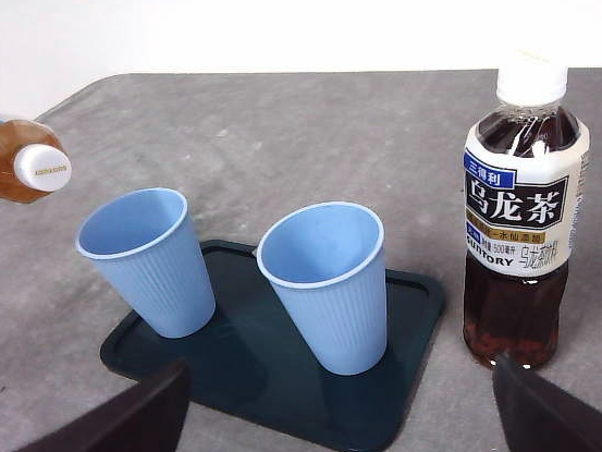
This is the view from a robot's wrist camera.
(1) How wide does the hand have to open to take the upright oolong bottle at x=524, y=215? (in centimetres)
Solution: Approx. 5.4 centimetres.
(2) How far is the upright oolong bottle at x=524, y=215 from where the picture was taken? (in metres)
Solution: Approx. 0.240 metres.
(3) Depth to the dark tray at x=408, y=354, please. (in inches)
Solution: Approx. 14.1 inches.
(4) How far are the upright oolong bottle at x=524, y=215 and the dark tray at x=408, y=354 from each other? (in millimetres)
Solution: Approx. 155 millimetres.
